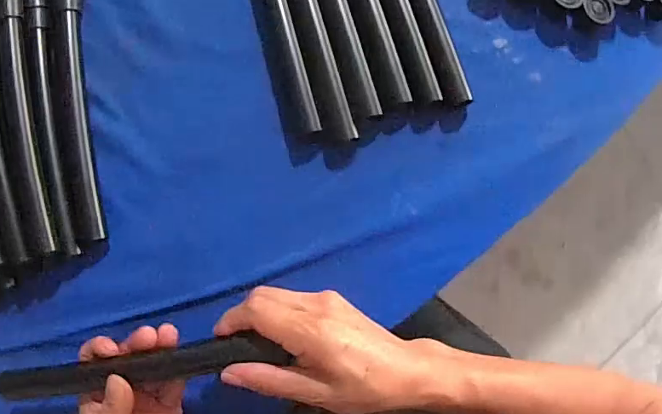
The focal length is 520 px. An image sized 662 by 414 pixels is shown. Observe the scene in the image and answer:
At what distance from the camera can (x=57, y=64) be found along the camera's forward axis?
1.347 feet

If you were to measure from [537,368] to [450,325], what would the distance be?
206 mm

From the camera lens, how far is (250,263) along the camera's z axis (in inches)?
16.38

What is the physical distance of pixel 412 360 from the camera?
337 mm

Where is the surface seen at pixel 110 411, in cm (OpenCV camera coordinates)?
(-15.1, 14.8, 32.0)

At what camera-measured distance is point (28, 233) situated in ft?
1.212

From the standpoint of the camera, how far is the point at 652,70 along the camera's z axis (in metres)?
0.455

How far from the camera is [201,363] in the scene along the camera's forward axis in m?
0.348

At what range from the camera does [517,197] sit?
0.441 meters

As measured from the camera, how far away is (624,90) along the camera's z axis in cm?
44.9

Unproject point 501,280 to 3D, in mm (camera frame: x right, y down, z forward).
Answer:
(367, 168, 1087)

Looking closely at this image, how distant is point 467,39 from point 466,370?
11.34 inches

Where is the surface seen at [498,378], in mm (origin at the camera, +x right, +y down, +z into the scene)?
(117, 125, 344)

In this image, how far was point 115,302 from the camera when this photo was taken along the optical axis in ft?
1.292
